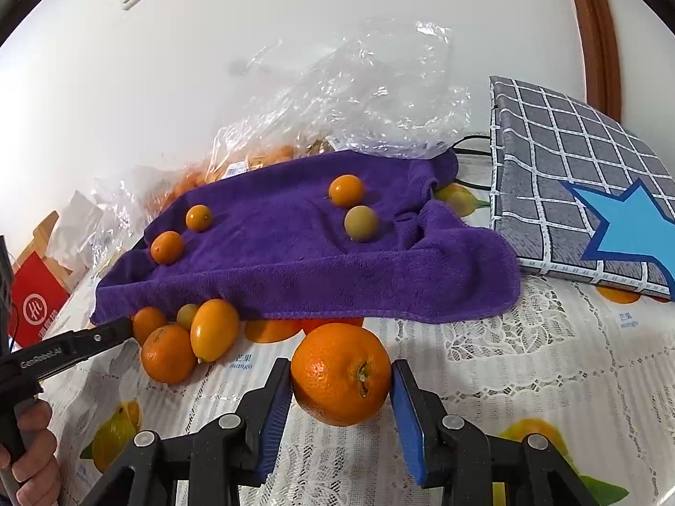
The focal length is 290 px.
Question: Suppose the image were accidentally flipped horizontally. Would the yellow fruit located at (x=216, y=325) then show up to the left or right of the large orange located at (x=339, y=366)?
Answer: right

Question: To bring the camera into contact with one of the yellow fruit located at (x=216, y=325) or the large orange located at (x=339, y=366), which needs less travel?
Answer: the large orange

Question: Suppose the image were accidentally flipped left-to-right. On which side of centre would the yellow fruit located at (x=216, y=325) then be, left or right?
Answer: right

